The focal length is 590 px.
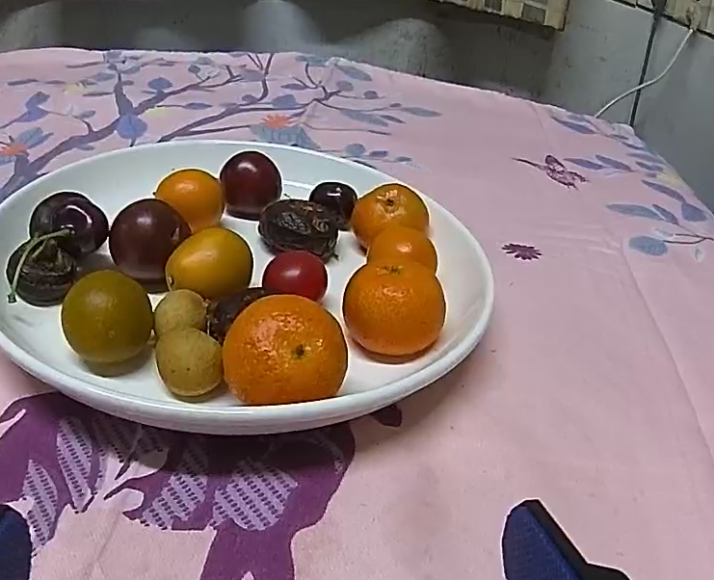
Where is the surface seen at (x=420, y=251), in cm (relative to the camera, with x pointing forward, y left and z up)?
(29.4, -3.2, 1.9)

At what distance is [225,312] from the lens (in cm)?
23.8

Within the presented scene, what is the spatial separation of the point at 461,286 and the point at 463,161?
245 mm

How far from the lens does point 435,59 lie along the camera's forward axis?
3.669ft

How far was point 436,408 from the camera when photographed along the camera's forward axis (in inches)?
9.86

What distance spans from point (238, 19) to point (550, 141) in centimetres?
75.0

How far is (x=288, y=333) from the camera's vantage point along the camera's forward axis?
0.20m

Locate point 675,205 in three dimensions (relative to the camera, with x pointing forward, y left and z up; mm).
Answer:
(483, -293, 81)

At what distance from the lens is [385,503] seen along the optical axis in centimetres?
20.4

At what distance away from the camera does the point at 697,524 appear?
0.21m

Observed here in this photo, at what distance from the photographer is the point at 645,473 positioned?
230 mm

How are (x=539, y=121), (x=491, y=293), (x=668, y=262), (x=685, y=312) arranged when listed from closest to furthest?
1. (x=491, y=293)
2. (x=685, y=312)
3. (x=668, y=262)
4. (x=539, y=121)

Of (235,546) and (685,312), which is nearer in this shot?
(235,546)

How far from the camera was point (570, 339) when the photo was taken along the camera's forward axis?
306 mm

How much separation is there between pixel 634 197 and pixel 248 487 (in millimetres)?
446

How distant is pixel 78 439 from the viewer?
20.4cm

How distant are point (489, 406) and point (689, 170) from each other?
1.18 metres

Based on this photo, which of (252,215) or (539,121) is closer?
(252,215)

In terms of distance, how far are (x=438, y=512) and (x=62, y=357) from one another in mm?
165

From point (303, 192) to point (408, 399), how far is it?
179 mm

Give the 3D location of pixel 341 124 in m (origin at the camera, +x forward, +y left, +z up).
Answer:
(0.539, 0.012, 0.154)

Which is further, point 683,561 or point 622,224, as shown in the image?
point 622,224

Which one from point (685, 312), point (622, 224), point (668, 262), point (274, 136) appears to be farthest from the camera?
point (274, 136)
